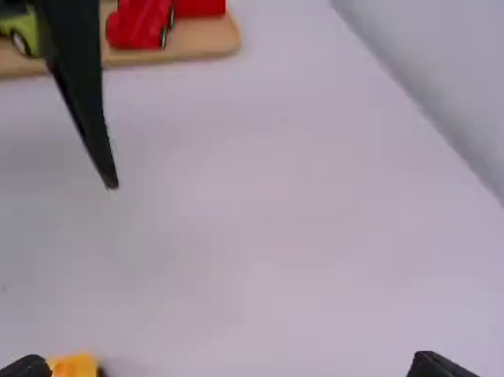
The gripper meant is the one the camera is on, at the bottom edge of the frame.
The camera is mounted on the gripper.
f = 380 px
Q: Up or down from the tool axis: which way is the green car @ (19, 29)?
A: up
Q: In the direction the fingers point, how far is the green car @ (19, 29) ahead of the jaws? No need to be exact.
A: 0.35 m
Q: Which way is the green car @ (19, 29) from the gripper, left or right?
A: left
